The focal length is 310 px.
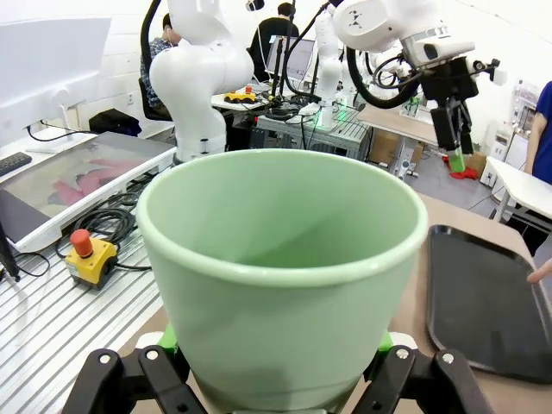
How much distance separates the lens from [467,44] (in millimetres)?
321

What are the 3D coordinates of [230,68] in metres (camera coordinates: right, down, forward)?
(-0.096, -0.300, 0.588)

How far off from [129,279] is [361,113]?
4.780ft

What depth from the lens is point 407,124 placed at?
5.142 feet

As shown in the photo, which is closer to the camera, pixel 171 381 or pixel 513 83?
pixel 171 381

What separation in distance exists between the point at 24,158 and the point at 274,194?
42.28 inches

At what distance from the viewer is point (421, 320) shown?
37.1 centimetres

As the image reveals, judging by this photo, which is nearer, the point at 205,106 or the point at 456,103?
the point at 456,103

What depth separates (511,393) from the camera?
0.858ft

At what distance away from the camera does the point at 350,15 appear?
0.393 m

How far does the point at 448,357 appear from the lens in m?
0.084

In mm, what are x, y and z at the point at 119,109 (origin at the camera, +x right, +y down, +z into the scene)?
(-1522, -1007, 2620)

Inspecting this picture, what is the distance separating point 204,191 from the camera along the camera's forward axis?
0.113 m

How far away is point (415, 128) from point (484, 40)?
3.605m

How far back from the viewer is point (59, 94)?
849 mm

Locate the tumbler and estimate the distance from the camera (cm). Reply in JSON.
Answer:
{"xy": [281, 284], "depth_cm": 5.6}

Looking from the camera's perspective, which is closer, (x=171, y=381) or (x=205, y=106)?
(x=171, y=381)

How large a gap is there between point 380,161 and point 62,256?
320.3 centimetres
